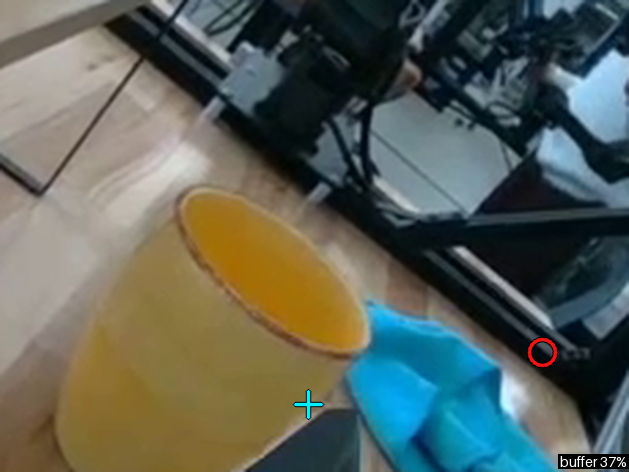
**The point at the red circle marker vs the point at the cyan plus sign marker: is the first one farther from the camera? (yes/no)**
yes

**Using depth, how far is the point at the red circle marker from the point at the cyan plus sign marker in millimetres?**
Roughly 531 millimeters.

